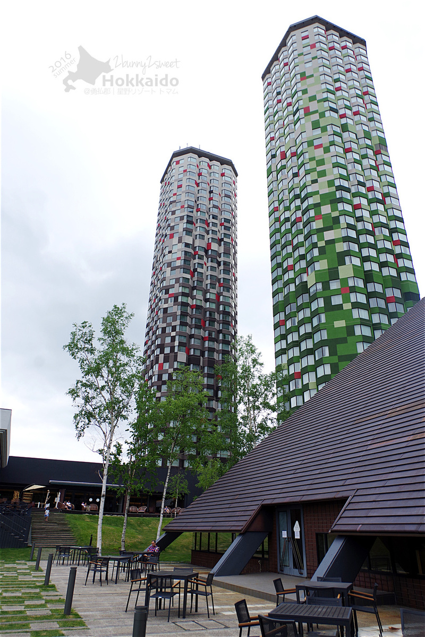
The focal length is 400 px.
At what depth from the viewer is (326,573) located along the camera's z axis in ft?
32.8

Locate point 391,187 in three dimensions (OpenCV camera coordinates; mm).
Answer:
(23381, -17197, 52406)

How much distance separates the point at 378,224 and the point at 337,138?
13.1m

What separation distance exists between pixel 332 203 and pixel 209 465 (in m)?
33.2

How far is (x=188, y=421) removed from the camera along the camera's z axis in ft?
111

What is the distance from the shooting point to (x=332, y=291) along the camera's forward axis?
143 ft

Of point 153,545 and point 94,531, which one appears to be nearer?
point 153,545

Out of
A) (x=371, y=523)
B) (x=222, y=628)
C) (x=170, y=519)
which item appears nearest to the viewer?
(x=222, y=628)

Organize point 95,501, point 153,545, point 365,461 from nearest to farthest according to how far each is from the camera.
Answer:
point 365,461
point 153,545
point 95,501

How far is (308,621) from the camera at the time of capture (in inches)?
237

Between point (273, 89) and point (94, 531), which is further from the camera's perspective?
point (273, 89)

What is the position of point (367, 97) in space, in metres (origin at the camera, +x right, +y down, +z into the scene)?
(22.55, -32.04, 58.16)

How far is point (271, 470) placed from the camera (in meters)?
18.4

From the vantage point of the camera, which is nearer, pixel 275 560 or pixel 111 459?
pixel 275 560

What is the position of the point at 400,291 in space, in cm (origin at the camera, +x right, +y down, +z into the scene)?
(2131, -304, 4534)

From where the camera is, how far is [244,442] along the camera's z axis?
34.7m

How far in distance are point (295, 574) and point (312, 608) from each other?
9989 millimetres

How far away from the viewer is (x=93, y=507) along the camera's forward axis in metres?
41.6

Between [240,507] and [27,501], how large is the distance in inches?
1511

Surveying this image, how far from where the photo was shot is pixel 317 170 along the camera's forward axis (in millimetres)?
50719

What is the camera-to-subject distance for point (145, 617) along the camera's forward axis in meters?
4.68

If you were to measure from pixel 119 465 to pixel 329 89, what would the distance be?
5470 centimetres

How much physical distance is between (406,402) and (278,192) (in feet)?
164
